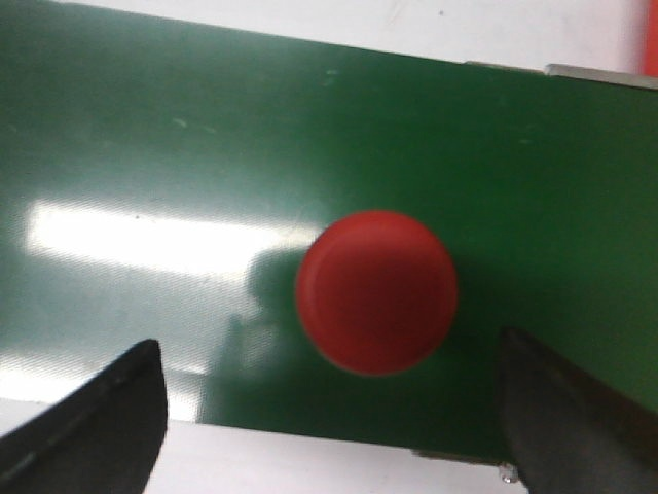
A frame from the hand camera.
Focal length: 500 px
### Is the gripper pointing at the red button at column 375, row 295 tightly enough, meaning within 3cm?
Yep.

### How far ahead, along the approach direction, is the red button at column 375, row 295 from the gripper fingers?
2cm.

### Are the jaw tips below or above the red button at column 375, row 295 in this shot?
Below.

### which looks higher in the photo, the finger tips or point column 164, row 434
The finger tips.

